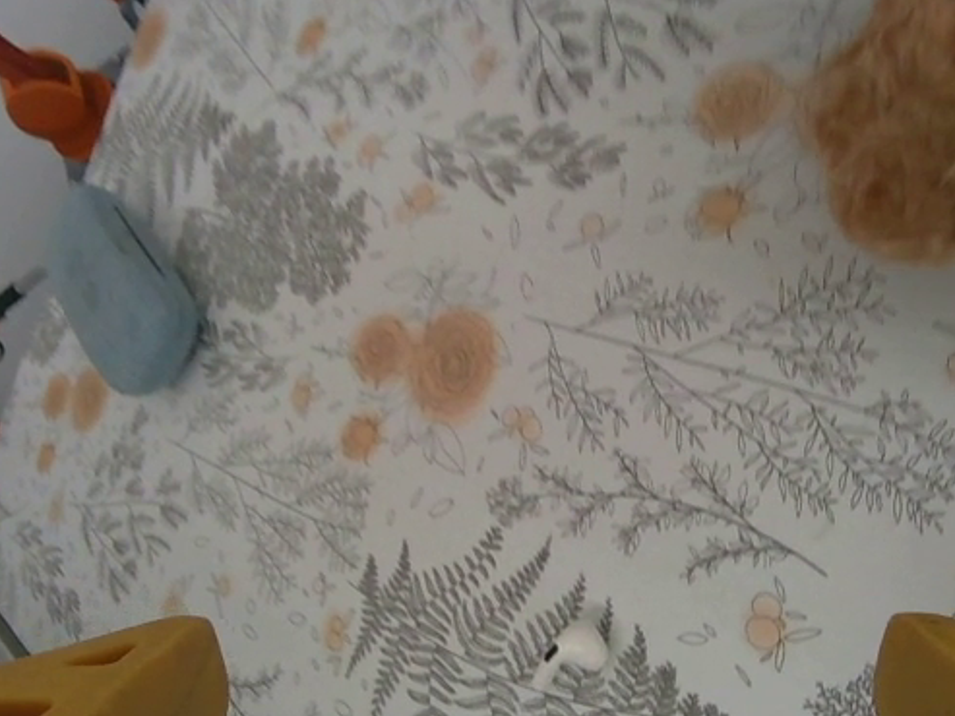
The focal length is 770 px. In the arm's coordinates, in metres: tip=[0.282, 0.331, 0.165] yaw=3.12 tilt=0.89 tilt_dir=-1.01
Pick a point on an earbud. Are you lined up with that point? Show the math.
Earbud: at (580, 649)
Going straight down, the gripper lands at: (843, 605)
Error right in the image ≈ -0.079 m
Error up in the image ≈ -0.015 m
Image right, in the arm's axes = (cos(yaw), sin(yaw)) = (cos(3.12), sin(3.12)) = (-1.000, 0.022)
Image up, in the arm's axes = (-sin(yaw), cos(yaw)) = (-0.022, -1.000)
Move = error right · image right + error up · image up = -0.079 · (-1.000, 0.022) + (-0.015) · (-0.022, -1.000) = (0.079, 0.013) m
New position = tip + move = (0.282, 0.331) + (0.079, 0.013) = (0.361, 0.344) m
Distance to move = √(0.079² + 0.013²) = 0.080 m
Lined up (within 0.02 m)? 0.080 ≥ 0.02, so no
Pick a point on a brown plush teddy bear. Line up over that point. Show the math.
Brown plush teddy bear: at (946, 119)
Going straight down, the gripper lands at: (843, 605)
Error right in the image ≈ 0.047 m
Error up in the image ≈ 0.101 m
Image right, in the arm's axes = (cos(yaw), sin(yaw)) = (cos(3.12), sin(3.12)) = (-1.000, 0.022)
Image up, in the arm's axes = (-sin(yaw), cos(yaw)) = (-0.022, -1.000)
Move = error right · image right + error up · image up = 0.047 · (-1.000, 0.022) + 0.101 · (-0.022, -1.000) = (-0.049, -0.100) m
New position = tip + move = (0.282, 0.331) + (-0.049, -0.100) = (0.233, 0.231) m
Distance to move = √((-0.049)² + (-0.100)²) = 0.111 m
Lined up already (within 0.02 m)? 0.111 ≥ 0.02, so no
